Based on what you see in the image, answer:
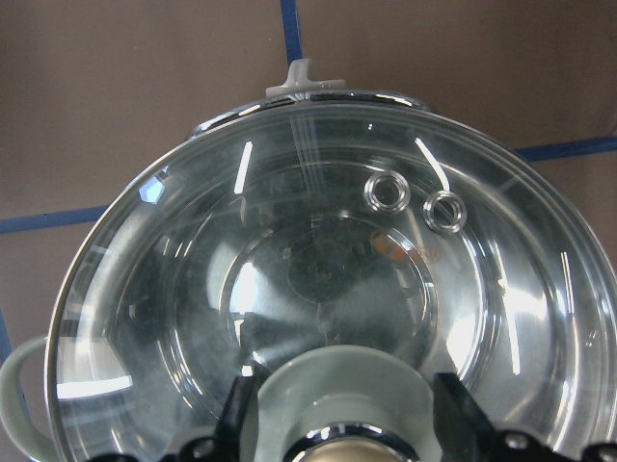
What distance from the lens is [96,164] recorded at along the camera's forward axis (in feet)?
0.983

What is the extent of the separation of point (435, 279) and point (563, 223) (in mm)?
91

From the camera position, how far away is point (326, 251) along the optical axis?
0.252 m

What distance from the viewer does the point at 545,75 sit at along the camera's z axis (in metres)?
0.288

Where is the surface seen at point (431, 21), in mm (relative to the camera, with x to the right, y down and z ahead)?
(74, -132, 283)

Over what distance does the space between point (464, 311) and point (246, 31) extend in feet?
0.715

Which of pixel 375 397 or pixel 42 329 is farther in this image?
pixel 42 329

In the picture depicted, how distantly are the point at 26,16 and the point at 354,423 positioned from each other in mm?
314

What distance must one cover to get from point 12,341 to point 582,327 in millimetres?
363

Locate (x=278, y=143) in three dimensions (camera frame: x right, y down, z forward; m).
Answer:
(-0.015, -0.035, 0.184)

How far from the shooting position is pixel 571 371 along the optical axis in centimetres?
19.4

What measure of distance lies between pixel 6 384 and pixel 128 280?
0.075 m

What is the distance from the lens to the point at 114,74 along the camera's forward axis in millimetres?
289

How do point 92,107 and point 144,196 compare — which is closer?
point 144,196

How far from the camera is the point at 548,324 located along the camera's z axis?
200mm

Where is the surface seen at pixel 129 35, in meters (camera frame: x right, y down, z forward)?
(-0.118, -0.124, 0.285)

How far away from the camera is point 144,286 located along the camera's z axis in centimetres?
20.4

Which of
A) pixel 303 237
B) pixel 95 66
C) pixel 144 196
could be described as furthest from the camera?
pixel 95 66

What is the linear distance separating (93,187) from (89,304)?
5.79 inches

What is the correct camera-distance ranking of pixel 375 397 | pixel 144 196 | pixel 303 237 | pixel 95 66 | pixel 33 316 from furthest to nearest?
pixel 33 316
pixel 95 66
pixel 303 237
pixel 144 196
pixel 375 397

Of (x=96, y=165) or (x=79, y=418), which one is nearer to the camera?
(x=79, y=418)

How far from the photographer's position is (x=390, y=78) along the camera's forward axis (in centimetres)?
28.9

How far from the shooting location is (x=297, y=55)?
28.7 cm
